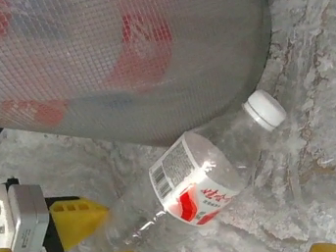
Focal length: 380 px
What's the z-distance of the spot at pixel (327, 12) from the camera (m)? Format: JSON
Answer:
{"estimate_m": 0.324}
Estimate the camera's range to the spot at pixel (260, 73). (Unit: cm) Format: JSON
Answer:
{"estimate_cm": 35.1}
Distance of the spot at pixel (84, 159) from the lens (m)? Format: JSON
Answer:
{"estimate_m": 0.505}
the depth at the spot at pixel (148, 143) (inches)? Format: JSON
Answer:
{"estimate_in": 13.7}
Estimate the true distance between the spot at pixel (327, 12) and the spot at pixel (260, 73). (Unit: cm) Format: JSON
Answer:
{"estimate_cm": 7.5}
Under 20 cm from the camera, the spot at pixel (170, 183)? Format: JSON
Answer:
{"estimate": false}
